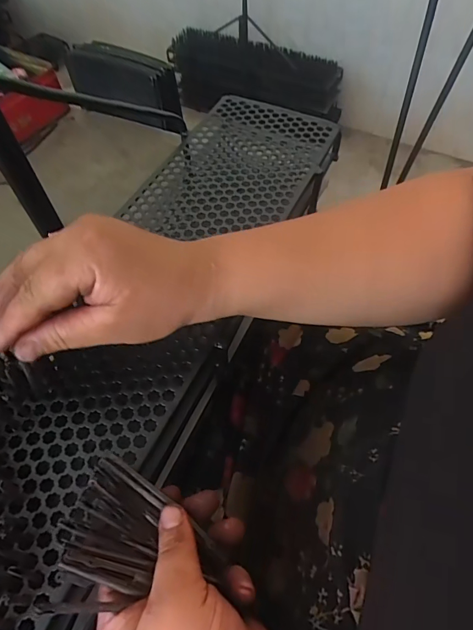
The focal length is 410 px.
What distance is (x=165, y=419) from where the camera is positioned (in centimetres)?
27.6

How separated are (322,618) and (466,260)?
0.238 m

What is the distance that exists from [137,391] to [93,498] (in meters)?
0.071

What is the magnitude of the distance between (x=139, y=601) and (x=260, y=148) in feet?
1.274

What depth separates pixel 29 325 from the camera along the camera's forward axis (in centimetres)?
22.5

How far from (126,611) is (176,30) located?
5.088ft

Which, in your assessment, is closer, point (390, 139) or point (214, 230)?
point (214, 230)

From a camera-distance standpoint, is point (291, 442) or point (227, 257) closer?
point (227, 257)

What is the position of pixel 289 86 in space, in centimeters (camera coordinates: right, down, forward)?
(16.2, -70.7, 125.4)

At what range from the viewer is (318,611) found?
0.233m

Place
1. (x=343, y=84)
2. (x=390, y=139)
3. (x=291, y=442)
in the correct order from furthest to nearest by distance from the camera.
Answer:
(x=390, y=139), (x=343, y=84), (x=291, y=442)

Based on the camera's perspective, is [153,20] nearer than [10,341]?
No

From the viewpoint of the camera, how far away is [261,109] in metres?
0.451

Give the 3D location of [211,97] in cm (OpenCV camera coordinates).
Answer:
(-8.3, -72.5, 135.0)

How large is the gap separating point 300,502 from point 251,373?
163mm

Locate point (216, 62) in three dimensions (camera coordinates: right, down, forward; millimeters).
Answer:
(-61, -770, 1238)

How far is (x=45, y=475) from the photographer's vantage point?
9.86 inches

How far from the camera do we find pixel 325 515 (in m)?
0.265

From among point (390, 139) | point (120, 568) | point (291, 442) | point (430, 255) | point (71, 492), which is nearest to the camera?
point (120, 568)

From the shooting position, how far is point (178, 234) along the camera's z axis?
36.0 centimetres

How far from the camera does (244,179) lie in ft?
1.305

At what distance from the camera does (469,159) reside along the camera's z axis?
4.559 ft

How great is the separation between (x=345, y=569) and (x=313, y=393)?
0.173 meters
